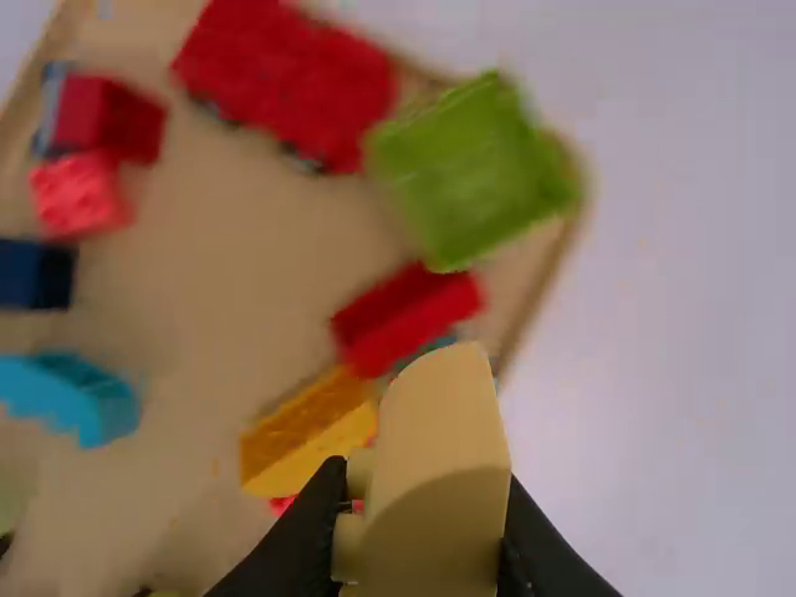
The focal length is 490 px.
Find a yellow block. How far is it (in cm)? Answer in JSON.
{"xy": [442, 486], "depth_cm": 6.2}
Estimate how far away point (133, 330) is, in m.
0.230
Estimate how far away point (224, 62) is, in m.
0.206
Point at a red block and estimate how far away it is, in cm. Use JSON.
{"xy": [404, 317], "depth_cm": 19.7}
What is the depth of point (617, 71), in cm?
23.4
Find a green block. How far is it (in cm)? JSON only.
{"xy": [473, 168], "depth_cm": 20.1}
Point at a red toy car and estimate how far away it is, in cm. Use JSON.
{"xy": [292, 81], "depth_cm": 20.6}
